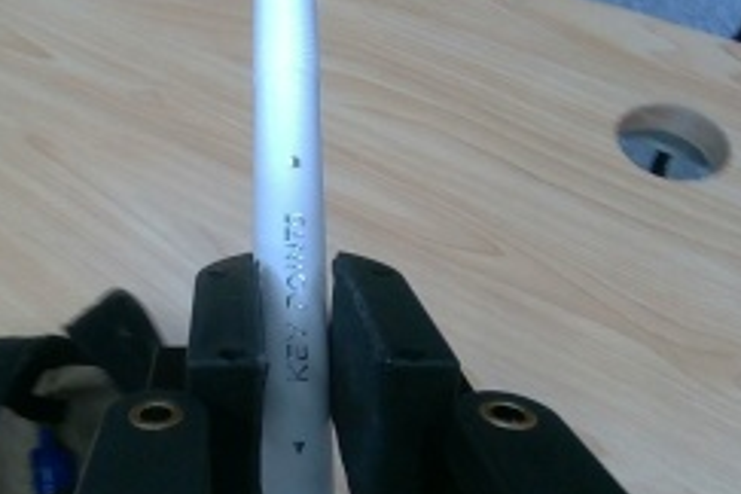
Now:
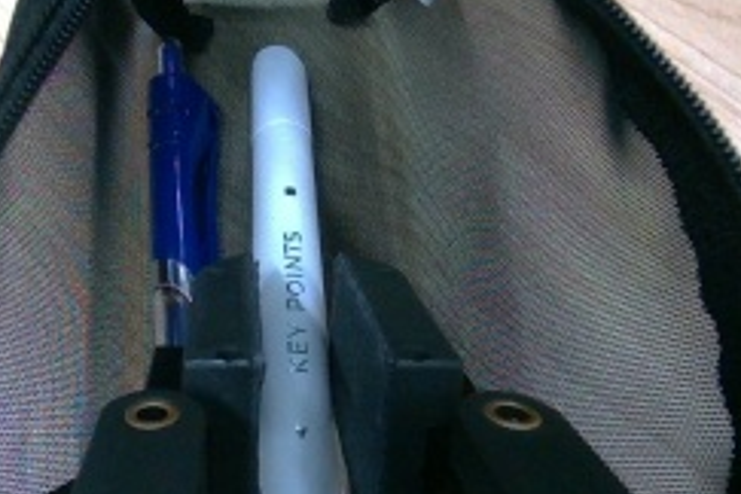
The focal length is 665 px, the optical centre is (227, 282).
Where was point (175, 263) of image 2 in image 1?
out of view
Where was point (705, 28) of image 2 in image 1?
hidden
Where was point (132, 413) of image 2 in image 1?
on the gripper
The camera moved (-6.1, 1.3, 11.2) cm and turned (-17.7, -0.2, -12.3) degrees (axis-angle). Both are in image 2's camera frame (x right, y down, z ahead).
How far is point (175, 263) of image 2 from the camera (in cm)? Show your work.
Same point in image 1: out of view, so can't triangulate
Depth by eye ~ 13.2 cm
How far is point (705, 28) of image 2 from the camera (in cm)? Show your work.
Same point in image 1: hidden, so can't triangulate
Depth by eye ~ 16.2 cm
